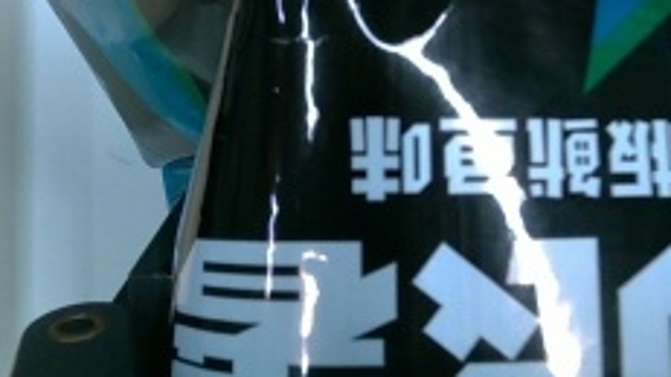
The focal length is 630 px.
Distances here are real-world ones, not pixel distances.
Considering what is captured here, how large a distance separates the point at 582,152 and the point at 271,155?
31 mm

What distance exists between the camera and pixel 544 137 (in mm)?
63

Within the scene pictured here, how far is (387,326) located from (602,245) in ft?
0.075

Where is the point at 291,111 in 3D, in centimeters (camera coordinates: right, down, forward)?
(-0.4, -0.8, 6.3)

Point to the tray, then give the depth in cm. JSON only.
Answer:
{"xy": [33, 184], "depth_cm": 18.9}

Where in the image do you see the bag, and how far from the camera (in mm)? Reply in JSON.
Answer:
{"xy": [454, 259], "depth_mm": 62}

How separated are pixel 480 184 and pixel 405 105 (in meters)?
0.011

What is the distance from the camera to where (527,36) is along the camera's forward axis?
6.3 centimetres

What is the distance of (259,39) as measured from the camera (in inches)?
2.52

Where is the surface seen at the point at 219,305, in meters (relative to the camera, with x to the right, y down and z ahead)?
(-0.012, 0.012, 0.065)

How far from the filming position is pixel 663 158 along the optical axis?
0.063m

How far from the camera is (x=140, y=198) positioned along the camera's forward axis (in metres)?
0.195

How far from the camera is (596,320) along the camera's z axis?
62mm

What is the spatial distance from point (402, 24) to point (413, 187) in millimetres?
16

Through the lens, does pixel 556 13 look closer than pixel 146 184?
Yes

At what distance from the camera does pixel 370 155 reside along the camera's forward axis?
62 millimetres

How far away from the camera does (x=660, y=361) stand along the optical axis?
6.2 cm
